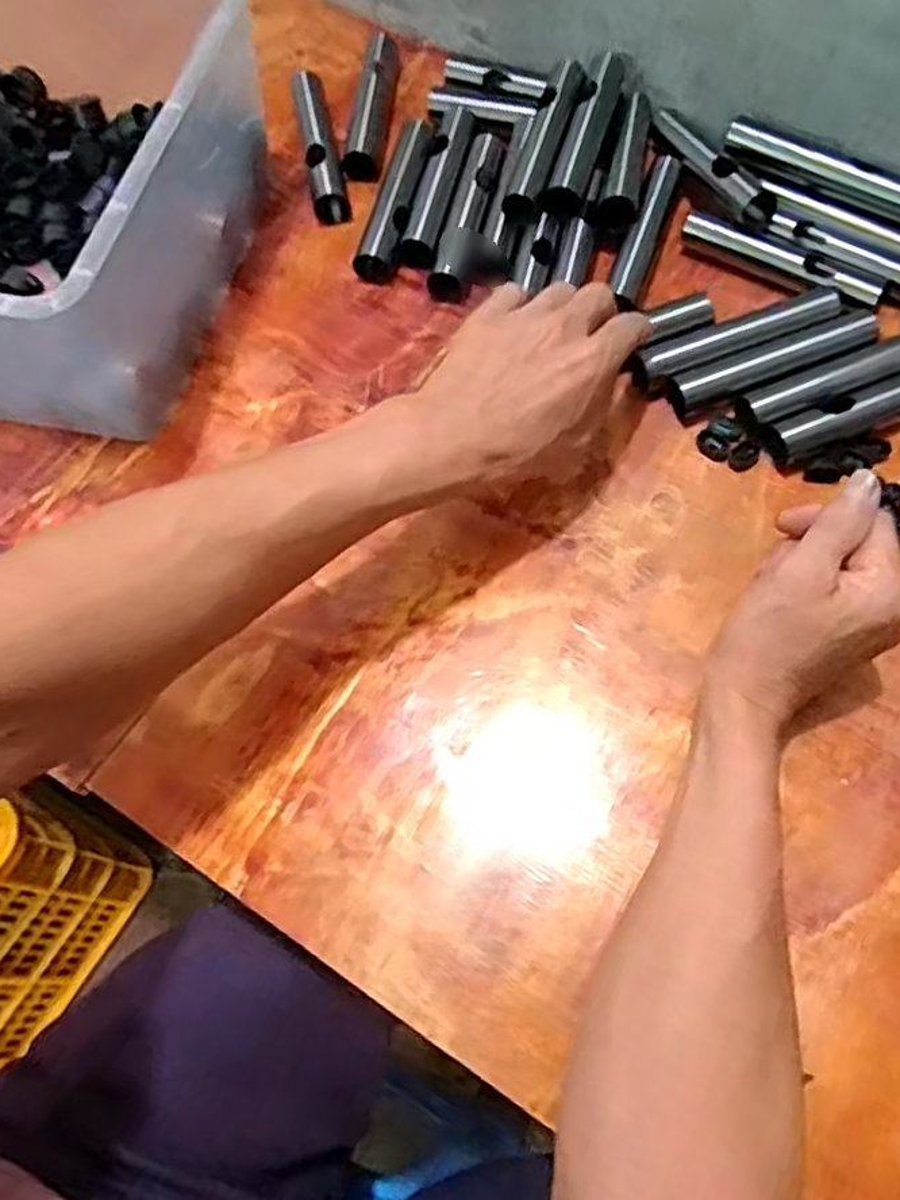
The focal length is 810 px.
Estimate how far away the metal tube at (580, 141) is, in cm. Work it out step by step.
Opposite edges: (616, 53), (559, 210)
True size ≈ 11.8 cm
Size in the image = √((616 - 559)² + (210 - 53)²) = 167 px
Depth = focal length · true size / size in the image = 810 · 11.8 / 167 = 57.2 cm
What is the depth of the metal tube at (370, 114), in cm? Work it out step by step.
Opposite edges: (386, 33), (357, 181)
True size ≈ 11.7 cm
Size in the image = √((386 - 357)² + (181 - 33)²) = 151 px
Depth = focal length · true size / size in the image = 810 · 11.7 / 151 = 62.8 cm
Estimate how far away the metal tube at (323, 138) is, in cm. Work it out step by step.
Opposite edges: (303, 69), (335, 225)
True size ≈ 12.0 cm
Size in the image = √((335 - 303)² + (225 - 69)²) = 159 px
Depth = focal length · true size / size in the image = 810 · 12.0 / 159 = 61.1 cm
